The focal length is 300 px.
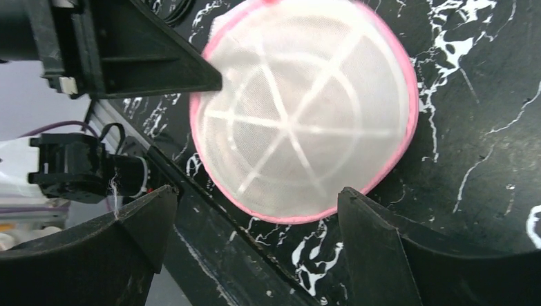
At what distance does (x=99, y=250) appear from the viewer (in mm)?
81

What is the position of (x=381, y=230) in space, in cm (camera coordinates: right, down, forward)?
(3.5, 2.4, 9.3)

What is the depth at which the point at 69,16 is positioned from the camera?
0.166 m

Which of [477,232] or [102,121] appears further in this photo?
[102,121]

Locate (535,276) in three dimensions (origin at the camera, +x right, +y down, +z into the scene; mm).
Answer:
(39, 18, 43)

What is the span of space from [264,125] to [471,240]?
164mm

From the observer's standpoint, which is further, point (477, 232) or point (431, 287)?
point (477, 232)

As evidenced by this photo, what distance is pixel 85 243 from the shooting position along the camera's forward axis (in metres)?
0.076

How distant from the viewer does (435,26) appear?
0.241 meters

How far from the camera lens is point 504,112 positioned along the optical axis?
204 mm

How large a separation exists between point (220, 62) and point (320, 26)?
0.073m

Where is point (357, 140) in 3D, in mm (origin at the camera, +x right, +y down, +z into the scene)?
(55, -8, 190)

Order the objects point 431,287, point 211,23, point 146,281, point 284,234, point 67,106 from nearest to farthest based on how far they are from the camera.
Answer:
point 431,287
point 146,281
point 284,234
point 211,23
point 67,106

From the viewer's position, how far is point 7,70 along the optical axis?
0.543 m

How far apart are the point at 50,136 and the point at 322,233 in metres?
0.351

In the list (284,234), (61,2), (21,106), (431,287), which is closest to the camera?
(431,287)

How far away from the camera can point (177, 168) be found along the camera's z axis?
0.444 metres

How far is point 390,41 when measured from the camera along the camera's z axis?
17.6cm

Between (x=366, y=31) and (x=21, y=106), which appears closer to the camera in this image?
(x=366, y=31)

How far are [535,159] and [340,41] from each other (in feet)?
0.484

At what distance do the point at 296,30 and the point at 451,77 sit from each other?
131mm

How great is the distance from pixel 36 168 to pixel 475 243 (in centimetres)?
44.8

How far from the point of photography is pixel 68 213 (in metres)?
0.680
